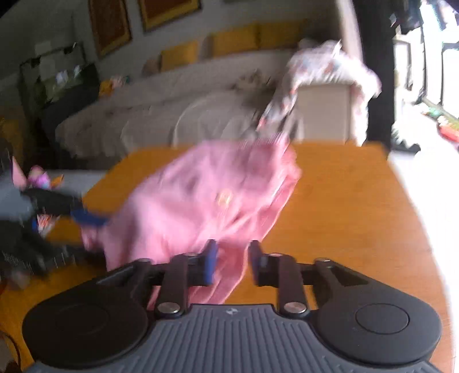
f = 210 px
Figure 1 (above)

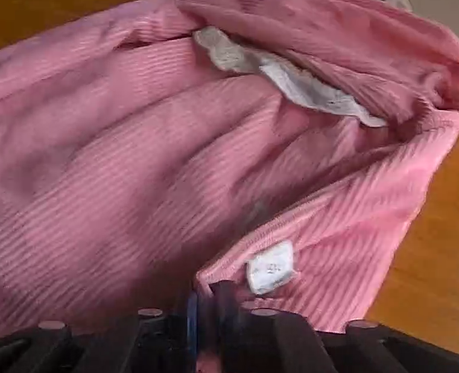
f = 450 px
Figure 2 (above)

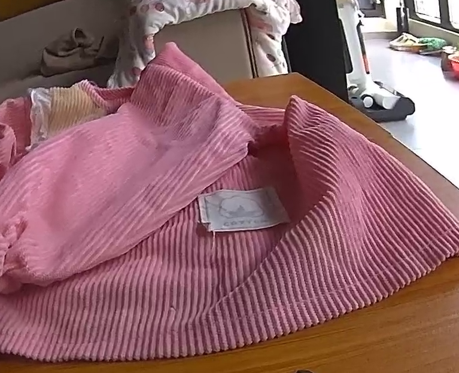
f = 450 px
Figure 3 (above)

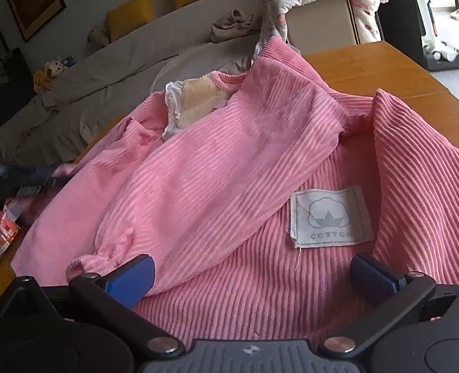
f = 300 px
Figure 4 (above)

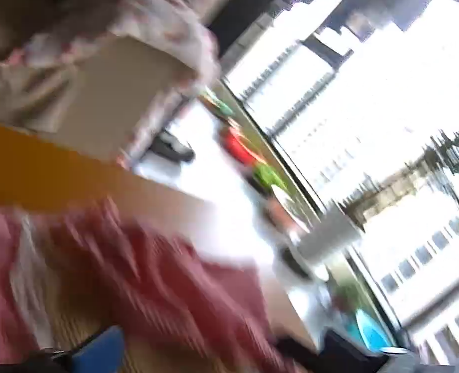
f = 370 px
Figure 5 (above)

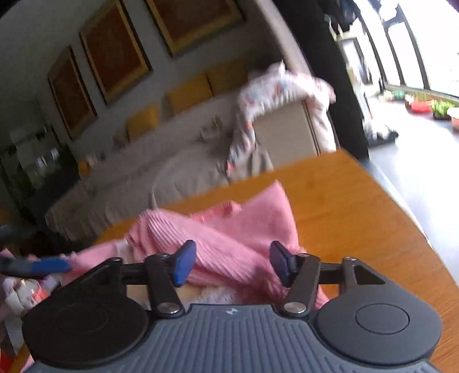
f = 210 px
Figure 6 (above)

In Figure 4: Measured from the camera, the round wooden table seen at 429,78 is 28.7 centimeters away.
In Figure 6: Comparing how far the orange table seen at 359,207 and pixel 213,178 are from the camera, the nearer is the orange table seen at 359,207.
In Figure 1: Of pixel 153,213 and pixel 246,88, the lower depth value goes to pixel 153,213.
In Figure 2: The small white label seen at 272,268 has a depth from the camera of 15.0 centimeters.
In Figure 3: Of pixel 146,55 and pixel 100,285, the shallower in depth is pixel 100,285.
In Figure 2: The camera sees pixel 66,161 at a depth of 20.9 centimeters.
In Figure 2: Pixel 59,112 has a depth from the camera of 24.0 centimeters.
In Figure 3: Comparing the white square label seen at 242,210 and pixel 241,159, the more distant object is pixel 241,159.
